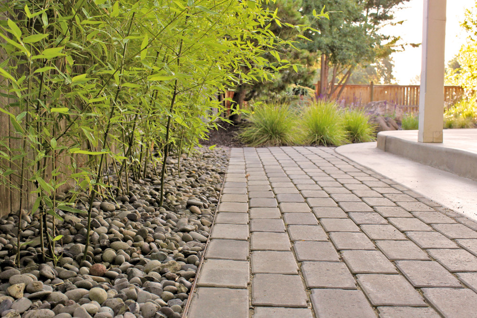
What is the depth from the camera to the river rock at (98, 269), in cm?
168.8
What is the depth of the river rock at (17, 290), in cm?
143.7
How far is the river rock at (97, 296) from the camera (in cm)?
144.3
